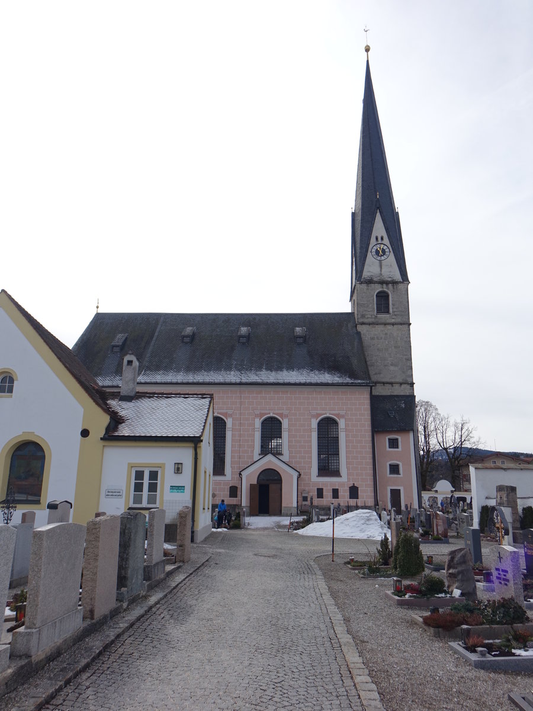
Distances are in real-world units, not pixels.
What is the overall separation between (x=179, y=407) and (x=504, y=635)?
46.7ft

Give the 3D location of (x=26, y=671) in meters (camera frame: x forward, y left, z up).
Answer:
(5.09, 2.32, -3.05)

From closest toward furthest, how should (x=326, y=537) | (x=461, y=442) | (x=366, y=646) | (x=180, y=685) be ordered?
(x=180, y=685), (x=366, y=646), (x=326, y=537), (x=461, y=442)

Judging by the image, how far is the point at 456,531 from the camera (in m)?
24.8

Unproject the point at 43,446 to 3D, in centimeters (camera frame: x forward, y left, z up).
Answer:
(1717, 726, -296)

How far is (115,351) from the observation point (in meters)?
35.9

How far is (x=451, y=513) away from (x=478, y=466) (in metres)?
11.2

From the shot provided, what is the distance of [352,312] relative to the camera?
38.7m

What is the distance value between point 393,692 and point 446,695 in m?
0.52

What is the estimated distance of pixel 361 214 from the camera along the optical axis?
127 feet

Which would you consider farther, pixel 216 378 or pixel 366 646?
pixel 216 378

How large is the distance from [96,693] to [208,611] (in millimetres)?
3459

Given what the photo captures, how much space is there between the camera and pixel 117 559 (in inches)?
309

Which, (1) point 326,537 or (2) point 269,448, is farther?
(2) point 269,448

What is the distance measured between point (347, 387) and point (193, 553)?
20441 mm

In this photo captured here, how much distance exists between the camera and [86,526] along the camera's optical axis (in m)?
6.98

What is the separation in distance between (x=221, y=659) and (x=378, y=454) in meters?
28.1

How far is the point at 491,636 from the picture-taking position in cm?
693

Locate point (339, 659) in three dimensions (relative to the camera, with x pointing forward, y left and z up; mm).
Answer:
(6160, -854, -3552)

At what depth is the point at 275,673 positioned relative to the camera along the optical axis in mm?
5613

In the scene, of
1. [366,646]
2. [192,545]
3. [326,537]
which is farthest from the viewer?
[326,537]

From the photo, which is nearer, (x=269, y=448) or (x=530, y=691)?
(x=530, y=691)

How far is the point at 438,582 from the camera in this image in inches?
357
